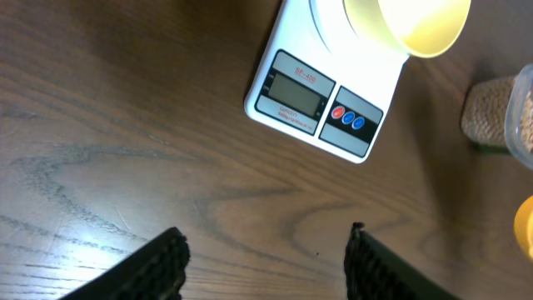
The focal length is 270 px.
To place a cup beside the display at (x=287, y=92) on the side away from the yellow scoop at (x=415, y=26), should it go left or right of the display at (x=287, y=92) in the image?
left
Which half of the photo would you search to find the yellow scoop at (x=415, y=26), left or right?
right
